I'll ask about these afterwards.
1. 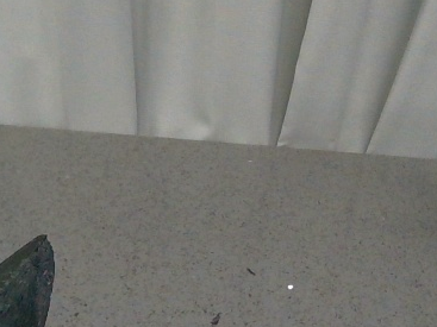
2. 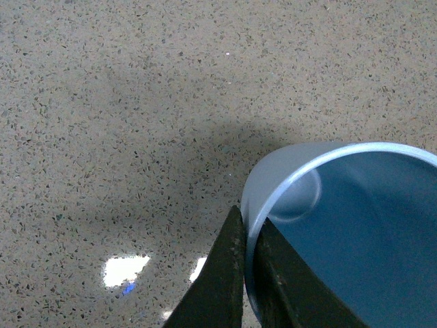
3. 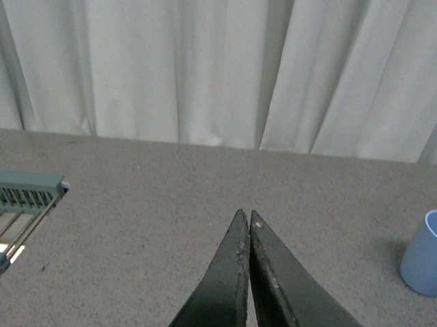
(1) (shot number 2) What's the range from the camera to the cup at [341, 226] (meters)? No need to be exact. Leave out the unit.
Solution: 0.15
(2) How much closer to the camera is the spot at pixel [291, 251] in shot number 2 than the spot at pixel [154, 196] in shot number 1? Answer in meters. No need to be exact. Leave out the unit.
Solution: 0.49
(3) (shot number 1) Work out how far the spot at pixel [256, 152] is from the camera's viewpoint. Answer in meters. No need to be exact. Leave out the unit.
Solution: 0.66
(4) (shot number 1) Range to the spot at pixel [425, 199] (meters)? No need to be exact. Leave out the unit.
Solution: 0.60
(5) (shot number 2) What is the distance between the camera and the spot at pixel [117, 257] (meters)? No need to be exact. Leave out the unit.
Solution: 0.18
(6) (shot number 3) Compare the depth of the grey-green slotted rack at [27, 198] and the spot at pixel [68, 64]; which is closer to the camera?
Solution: grey-green slotted rack at [27, 198]
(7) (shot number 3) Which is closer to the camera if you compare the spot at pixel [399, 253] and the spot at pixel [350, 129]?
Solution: spot at pixel [399, 253]
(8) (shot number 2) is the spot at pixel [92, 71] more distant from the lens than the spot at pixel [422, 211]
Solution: Yes
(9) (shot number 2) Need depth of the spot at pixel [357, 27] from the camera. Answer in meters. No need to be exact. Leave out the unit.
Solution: 0.23
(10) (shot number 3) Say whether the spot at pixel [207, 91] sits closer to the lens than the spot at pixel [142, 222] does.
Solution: No
